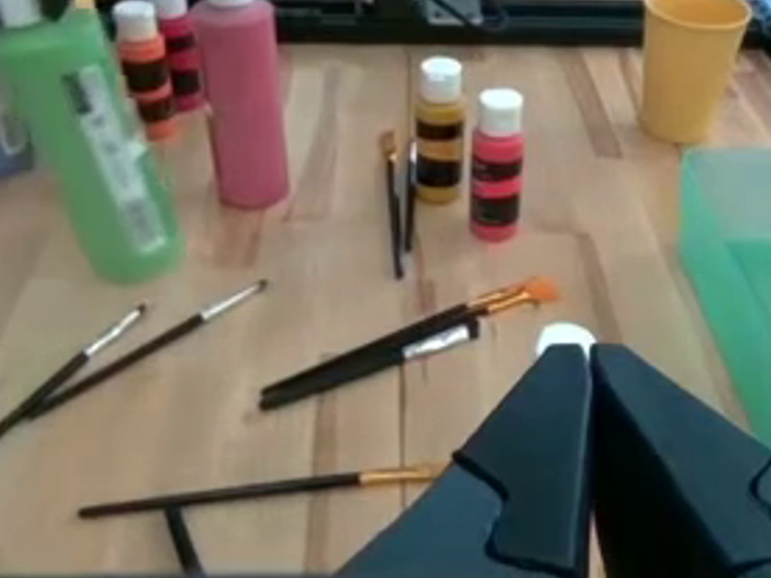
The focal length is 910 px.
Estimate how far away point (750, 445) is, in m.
0.08
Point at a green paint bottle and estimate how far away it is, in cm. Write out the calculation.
Pixel: (104, 146)
Edge pixels: (34, 144), (121, 100)
Apparent size = √((121 - 34)² + (144 - 100)²) = 97 px
Real size ≈ 4.5 cm
Depth = focal length × real size / apparent size = 910 × 4.5 / 97 = 42.2 cm
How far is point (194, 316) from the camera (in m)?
0.52
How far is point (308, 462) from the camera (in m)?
0.45
